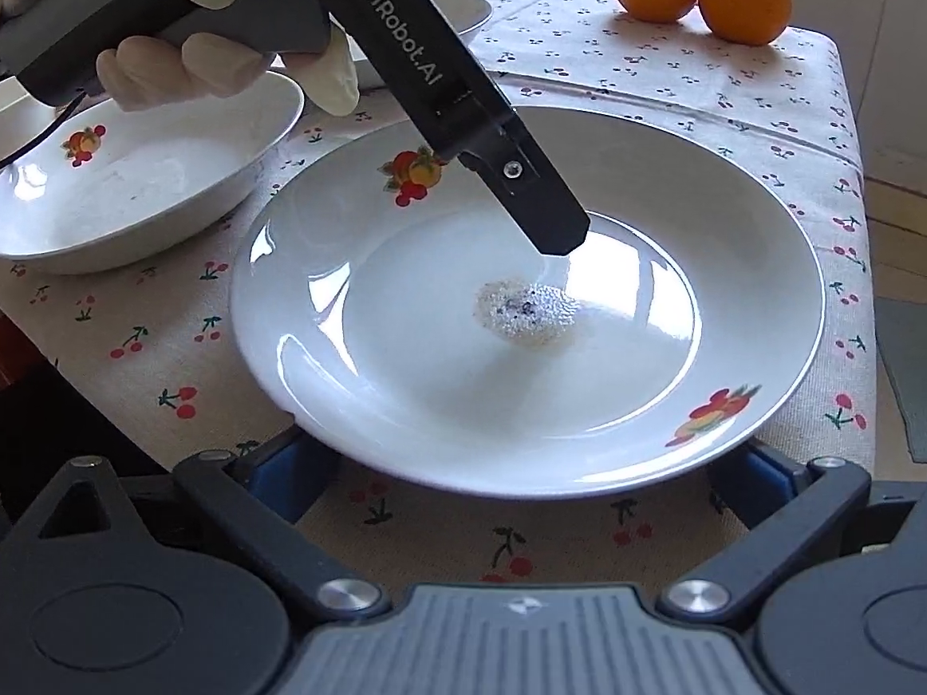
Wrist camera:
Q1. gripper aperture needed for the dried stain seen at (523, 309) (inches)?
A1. 1.3 inches

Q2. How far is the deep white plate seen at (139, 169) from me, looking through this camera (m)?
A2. 0.263 metres

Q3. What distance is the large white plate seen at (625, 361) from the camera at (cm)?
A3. 17.1 centimetres

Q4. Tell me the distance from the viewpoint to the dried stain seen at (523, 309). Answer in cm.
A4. 18.9 centimetres

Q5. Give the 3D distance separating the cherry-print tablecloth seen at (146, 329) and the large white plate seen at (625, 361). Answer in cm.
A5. 16.7 centimetres

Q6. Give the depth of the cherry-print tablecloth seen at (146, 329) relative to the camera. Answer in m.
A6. 0.183 metres

